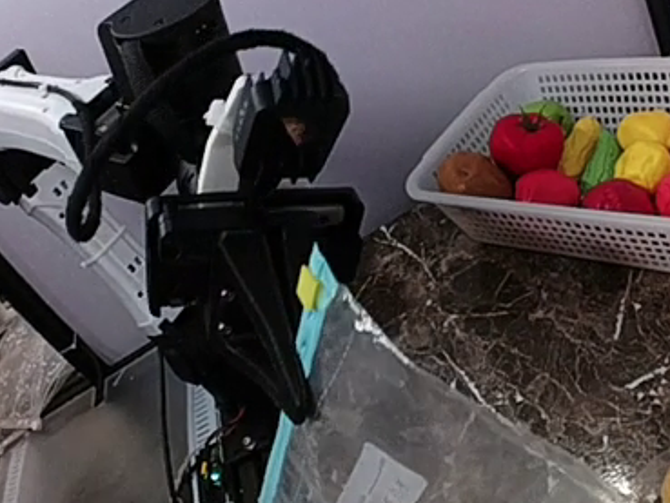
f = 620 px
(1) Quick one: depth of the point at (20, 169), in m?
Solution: 0.533
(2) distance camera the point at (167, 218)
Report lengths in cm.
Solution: 25.4
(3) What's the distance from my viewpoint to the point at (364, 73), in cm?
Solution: 77.3
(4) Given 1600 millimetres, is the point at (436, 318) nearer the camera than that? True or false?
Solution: true
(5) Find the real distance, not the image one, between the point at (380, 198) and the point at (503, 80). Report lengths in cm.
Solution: 23.8
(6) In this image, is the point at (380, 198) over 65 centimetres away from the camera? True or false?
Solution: true
